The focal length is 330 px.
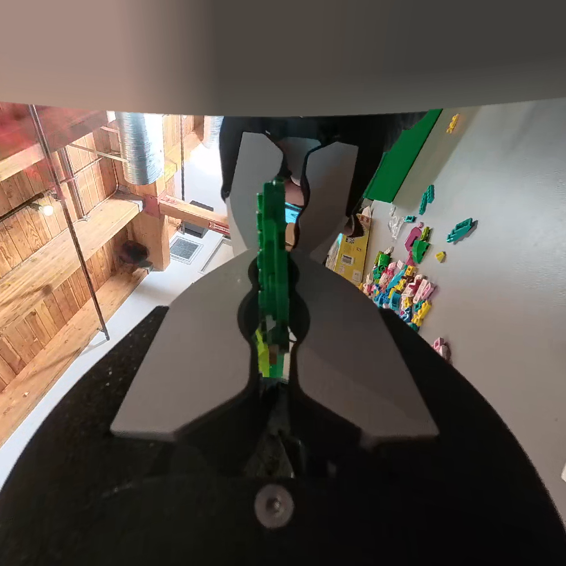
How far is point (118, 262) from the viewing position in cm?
483.4

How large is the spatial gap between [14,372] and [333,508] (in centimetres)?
472.7

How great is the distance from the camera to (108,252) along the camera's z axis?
448.9 cm

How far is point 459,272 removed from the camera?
0.894ft

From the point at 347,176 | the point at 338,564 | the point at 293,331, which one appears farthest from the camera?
the point at 347,176

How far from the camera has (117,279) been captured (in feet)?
15.635

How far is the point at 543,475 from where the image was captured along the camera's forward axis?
137 mm

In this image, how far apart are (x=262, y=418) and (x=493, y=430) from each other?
57 mm

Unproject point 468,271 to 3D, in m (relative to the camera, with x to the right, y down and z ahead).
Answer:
(0.142, -0.010, 0.259)

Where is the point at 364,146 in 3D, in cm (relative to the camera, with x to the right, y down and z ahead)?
(4.5, -7.7, 18.5)

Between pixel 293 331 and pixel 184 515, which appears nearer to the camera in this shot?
pixel 184 515

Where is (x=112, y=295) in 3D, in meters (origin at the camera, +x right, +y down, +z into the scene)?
(-2.426, 0.170, 4.578)

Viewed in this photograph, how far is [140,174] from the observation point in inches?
126.47

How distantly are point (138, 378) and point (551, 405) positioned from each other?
0.542ft

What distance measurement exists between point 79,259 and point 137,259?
166.5 centimetres

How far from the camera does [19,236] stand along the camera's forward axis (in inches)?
118.74

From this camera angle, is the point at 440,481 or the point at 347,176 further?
the point at 347,176

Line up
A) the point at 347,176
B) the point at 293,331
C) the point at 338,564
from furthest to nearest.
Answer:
the point at 347,176
the point at 293,331
the point at 338,564

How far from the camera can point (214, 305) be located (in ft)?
0.312

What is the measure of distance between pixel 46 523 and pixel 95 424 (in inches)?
0.65

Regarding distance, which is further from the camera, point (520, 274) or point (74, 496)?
point (520, 274)

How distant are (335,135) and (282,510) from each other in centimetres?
18.7

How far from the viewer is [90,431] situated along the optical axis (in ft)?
0.204
